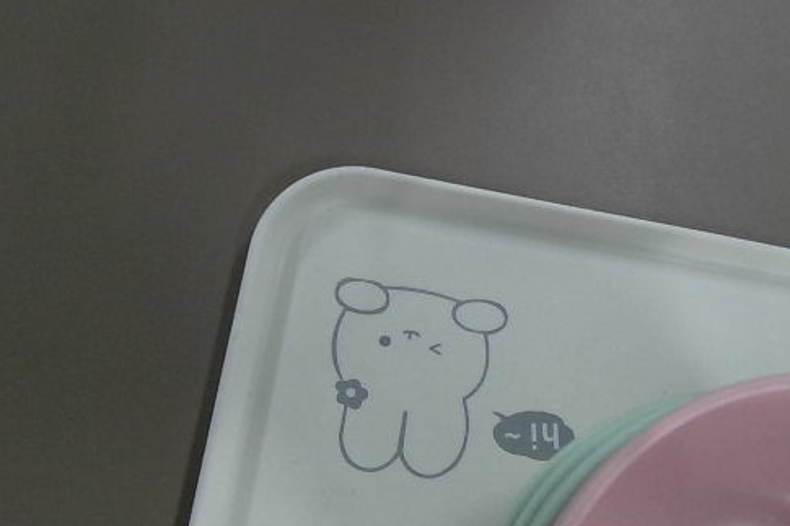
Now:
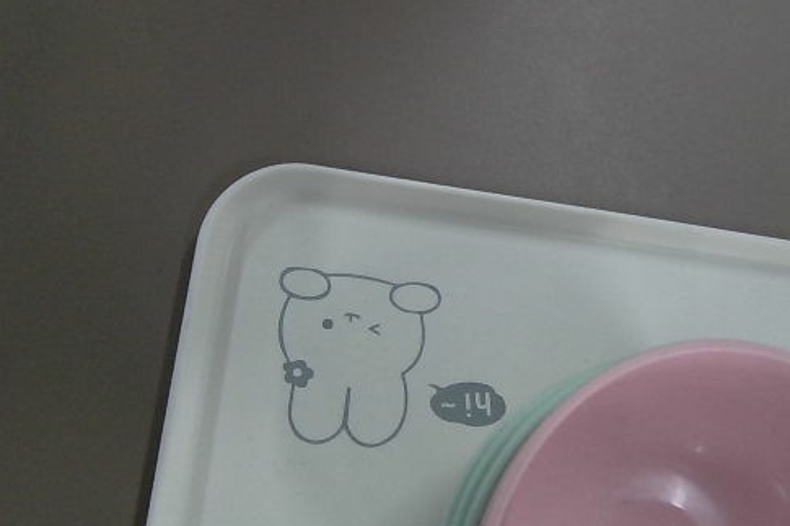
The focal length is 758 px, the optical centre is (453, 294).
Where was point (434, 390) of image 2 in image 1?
[498, 418]
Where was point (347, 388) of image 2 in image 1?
[404, 412]
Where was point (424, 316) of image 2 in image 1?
[489, 337]
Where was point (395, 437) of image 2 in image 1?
[453, 468]
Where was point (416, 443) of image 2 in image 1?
[476, 476]
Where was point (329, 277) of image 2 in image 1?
[389, 291]
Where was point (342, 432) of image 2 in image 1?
[397, 460]
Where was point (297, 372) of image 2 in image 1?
[350, 392]
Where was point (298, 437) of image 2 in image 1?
[350, 463]
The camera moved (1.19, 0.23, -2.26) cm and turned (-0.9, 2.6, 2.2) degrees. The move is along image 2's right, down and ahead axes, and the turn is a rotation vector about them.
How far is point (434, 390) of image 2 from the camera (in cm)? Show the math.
Match in image 1: (498, 418)
Lens distortion: small
Corrected for the turn = (498, 418) rotated by (0.9, -2.6, -2.2) degrees = (468, 404)
Disparity in x = 468 - 434 = 34 px
Pixels from centre = 468 - 453 = 15 px
Depth = (focal length * move right - pixels from centre * move ahead) / disparity = (758 * 1.19 - 15 * (-2.26)) / 34 = (902.02 - (-33.9)) / 34 = 935.92 / 34 = 27.5 cm
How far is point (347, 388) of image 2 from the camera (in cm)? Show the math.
Match in image 1: (404, 412)
Lens distortion: small
Corrected for the turn = (404, 412) rotated by (0.9, -2.6, -2.2) degrees = (374, 403)
Disparity in x = 374 - 347 = 27 px
Pixels from centre = 374 - 453 = -79 px
Depth = (focal length * move right - pixels from centre * move ahead) / disparity = (758 * 1.19 - (-79) * (-2.26)) / 27 = (902.02 - 178.54) / 27 = 723.48 / 27 = 26.8 cm
